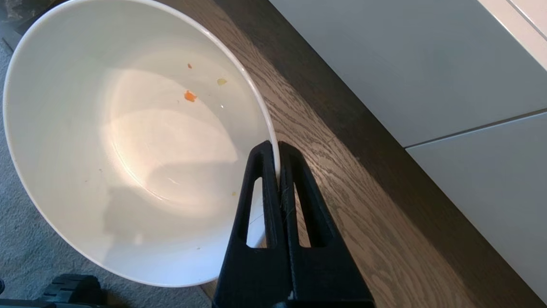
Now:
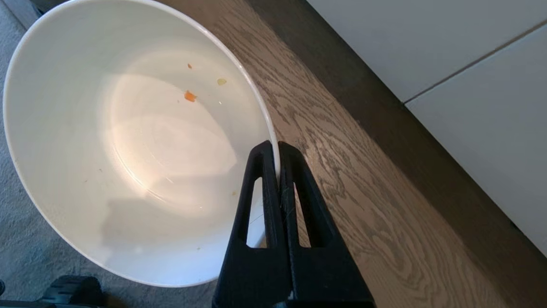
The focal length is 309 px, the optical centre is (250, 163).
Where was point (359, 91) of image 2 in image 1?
[359, 128]
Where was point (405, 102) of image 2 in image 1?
[406, 147]
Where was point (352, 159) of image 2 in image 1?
[351, 197]
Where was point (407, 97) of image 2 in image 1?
[408, 143]
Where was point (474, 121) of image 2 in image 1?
[476, 177]
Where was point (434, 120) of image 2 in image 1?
[434, 168]
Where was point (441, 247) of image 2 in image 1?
[441, 287]
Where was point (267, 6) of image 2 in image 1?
[266, 39]
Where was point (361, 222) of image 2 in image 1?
[360, 262]
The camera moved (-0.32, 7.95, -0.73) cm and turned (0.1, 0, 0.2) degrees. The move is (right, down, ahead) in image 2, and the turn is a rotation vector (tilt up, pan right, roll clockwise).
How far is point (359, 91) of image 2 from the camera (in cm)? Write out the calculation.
Same point in image 1: (359, 128)
Lens distortion: small
Corrected for the turn = (359, 128) rotated by (-0.1, 0, -0.2) degrees = (359, 128)
Disparity in y = 128 − 91 = 37 px
Pixels from centre = 128 − 163 = -35 px
Depth = (focal length × move down − pixels from centre × move ahead) ÷ disparity = (309 × 7.95 − (-35) × (-0.73)) ÷ 37 = (2456.55 − 25.55) ÷ 37 = 2431 ÷ 37 = 65.7 cm
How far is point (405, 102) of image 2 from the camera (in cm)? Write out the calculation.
Same point in image 1: (406, 147)
Lens distortion: small
Corrected for the turn = (406, 147) rotated by (-0.1, 0, -0.2) degrees = (406, 147)
Disparity in y = 147 − 102 = 45 px
Pixels from centre = 147 − 163 = -16 px
Depth = (focal length × move down − pixels from centre × move ahead) ÷ disparity = (309 × 7.95 − (-16) × (-0.73)) ÷ 45 = (2456.55 − 11.68) ÷ 45 = 2444.87 ÷ 45 = 54.3 cm
